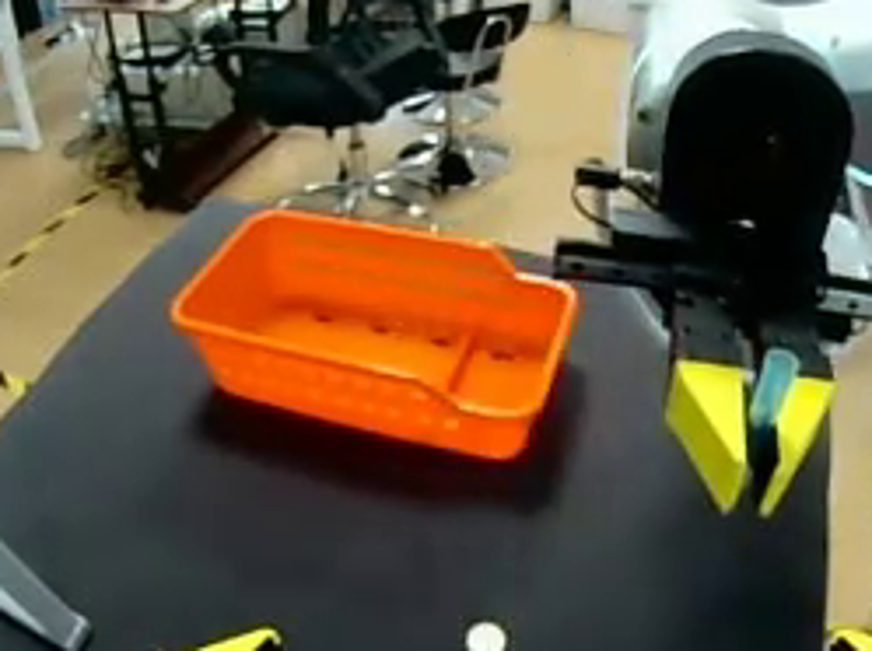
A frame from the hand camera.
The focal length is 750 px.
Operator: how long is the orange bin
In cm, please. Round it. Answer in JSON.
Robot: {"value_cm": 31}
